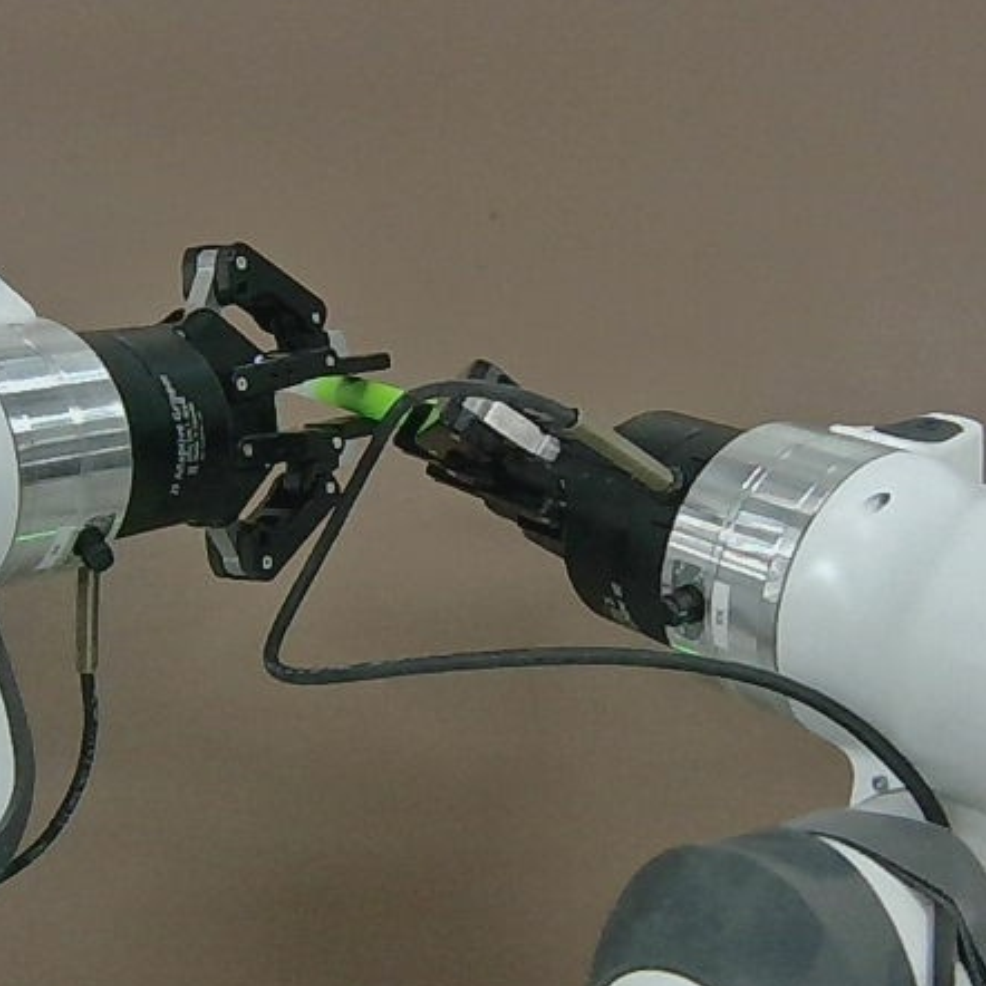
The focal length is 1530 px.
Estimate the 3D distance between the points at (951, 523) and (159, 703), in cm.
56.1
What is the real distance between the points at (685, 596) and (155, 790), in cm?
49.1
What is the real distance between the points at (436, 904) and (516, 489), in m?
0.380
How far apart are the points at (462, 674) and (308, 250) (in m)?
0.265
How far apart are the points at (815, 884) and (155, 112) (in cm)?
70.3
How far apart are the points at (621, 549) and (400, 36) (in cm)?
54.0
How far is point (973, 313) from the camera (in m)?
0.897
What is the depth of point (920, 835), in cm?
38.8
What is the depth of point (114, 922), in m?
0.848
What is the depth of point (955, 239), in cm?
90.4
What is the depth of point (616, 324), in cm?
89.5
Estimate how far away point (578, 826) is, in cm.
85.5
